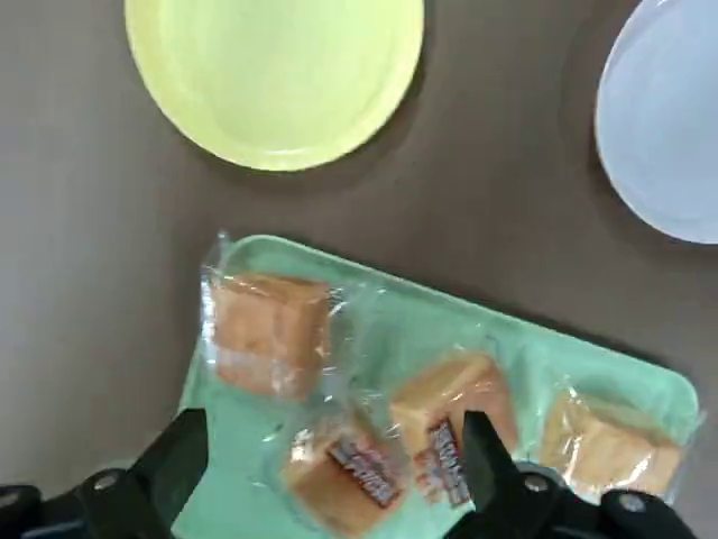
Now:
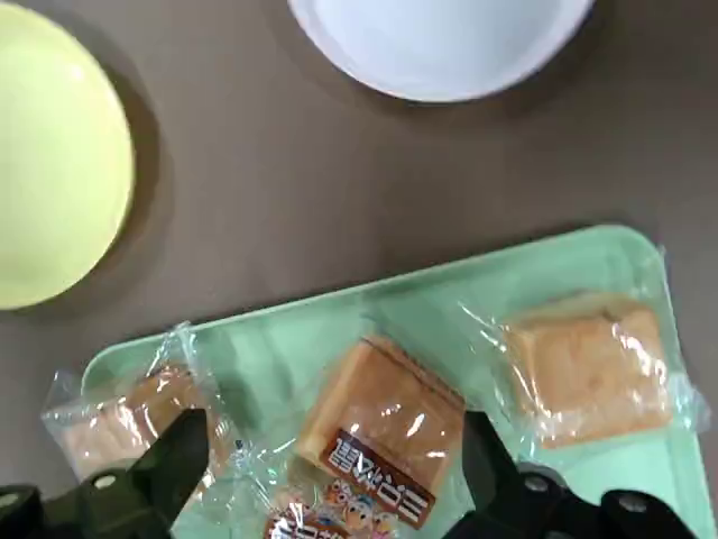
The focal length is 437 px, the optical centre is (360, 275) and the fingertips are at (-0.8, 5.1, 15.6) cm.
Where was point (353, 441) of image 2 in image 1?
[450, 428]
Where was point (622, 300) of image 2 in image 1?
[657, 429]
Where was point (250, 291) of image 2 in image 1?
[411, 261]
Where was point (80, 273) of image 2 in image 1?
[294, 164]
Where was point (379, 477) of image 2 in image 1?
[453, 463]
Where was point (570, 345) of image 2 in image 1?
[616, 445]
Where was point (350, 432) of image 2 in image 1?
[450, 418]
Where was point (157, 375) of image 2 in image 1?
[307, 287]
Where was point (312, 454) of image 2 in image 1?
[419, 423]
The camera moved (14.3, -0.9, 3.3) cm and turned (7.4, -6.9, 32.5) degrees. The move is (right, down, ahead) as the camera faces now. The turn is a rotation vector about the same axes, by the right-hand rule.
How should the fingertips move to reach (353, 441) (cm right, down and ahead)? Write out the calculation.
Same point in image 1: (450, 428)
Lens distortion: small
Without the rotation = (450, 428) rotated by (-7.4, 6.9, -32.5) degrees = (602, 404)
Disparity in x = 602 - 353 = 249 px
Pixels from centre = 602 - 360 = 242 px
Depth = (focal length × move right - pixels from centre × move ahead) / disparity = (437 × 14.3 - 242 × 3.3) / 249 = (6249.1 - 798.6) / 249 = 5450.5 / 249 = 21.9 cm
Right of the camera = (x - centre x) × depth / focal length = (353 - 360) × 21.9 / 437 = -0.4 cm
Down from the camera = (y - centre y) × depth / focal length = (441 - 275) × 21.9 / 437 = 8.3 cm
From the fingertips = (right, down, depth) - fingertips = (-0.4, 8.3, 21.9) - (-0.8, 5.1, 15.6) = (0.4, 3.2, 6.3) cm
Would the fingertips close on that exact spot? no
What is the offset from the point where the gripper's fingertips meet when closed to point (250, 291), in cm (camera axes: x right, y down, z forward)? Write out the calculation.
Same point in image 1: (411, 261)
Lens distortion: small
Without the rotation = (411, 261) rotated by (-7.4, 6.9, -32.5) degrees = (462, 274)
Disparity in x = 462 - 250 = 212 px
Pixels from centre = 462 - 360 = 102 px
Depth = (focal length × move right - pixels from centre × move ahead) / disparity = (437 × 14.3 - 102 × 3.3) / 212 = (6249.1 - 336.6) / 212 = 5912.5 / 212 = 27.9 cm
Right of the camera = (x - centre x) × depth / focal length = (250 - 360) × 27.9 / 437 = -7.0 cm
Down from the camera = (y - centre y) × depth / focal length = (291 - 275) × 27.9 / 437 = 1.0 cm
From the fingertips = (right, down, depth) - fingertips = (-7.0, 1.0, 27.9) - (-0.8, 5.1, 15.6) = (-6.2, -4.1, 12.3) cm
Would the fingertips close on that exact spot? no
